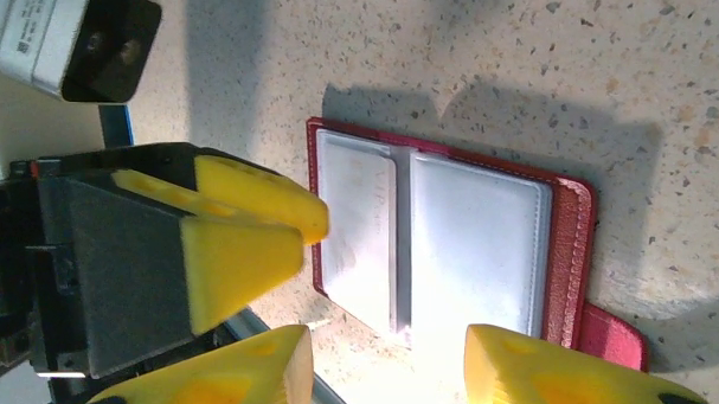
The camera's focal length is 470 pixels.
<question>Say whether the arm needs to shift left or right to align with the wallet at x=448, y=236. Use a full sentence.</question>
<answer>The lateral correction needed for the wallet at x=448, y=236 is to the right.</answer>
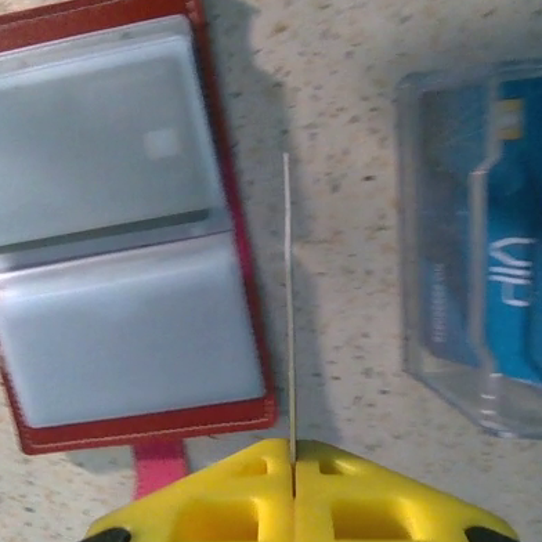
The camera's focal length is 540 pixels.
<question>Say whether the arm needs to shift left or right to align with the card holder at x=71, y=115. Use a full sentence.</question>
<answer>The lateral correction needed for the card holder at x=71, y=115 is to the left.</answer>
